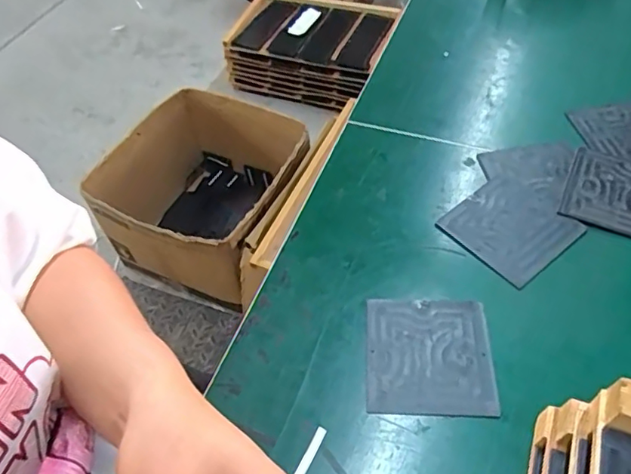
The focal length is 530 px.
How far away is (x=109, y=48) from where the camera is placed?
1.872m

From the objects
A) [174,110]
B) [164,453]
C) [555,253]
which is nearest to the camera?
[164,453]

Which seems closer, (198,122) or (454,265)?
(454,265)

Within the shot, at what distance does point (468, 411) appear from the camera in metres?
0.323

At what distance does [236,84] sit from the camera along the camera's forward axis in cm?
165.0

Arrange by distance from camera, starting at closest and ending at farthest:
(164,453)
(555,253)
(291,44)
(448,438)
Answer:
1. (164,453)
2. (448,438)
3. (555,253)
4. (291,44)

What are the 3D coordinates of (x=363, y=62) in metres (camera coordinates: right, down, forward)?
(0.132, -0.480, 1.458)

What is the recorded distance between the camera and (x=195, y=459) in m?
0.221

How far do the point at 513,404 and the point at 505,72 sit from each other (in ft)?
1.105

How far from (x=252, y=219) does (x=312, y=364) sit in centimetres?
70.9

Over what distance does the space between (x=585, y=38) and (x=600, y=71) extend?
0.202 feet

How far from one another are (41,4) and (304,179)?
173.8 centimetres

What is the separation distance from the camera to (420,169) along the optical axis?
45.0 centimetres

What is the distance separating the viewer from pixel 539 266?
1.257 feet

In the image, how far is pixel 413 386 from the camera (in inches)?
13.21

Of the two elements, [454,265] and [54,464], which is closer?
[54,464]

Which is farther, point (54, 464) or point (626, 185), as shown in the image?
point (626, 185)

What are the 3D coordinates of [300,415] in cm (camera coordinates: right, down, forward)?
(-1.0, 11.0, 32.8)

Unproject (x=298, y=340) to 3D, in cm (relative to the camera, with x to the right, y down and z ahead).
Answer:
(-1.1, 7.0, 35.9)

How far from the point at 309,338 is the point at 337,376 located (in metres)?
0.033

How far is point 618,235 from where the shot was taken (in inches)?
15.59

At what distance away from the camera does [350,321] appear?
368 mm

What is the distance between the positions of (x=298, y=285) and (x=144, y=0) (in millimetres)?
2018
